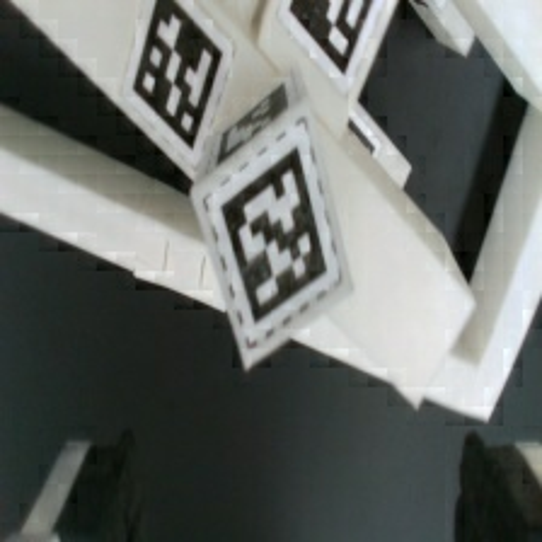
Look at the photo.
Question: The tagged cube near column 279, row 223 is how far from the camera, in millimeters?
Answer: 91

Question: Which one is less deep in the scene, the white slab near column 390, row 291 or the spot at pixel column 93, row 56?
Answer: spot at pixel column 93, row 56

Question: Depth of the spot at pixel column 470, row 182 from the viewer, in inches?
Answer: 9.1

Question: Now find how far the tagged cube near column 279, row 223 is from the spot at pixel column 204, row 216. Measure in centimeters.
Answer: 1.8

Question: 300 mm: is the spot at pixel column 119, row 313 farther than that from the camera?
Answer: No.

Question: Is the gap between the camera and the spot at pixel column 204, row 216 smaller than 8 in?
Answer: Yes.

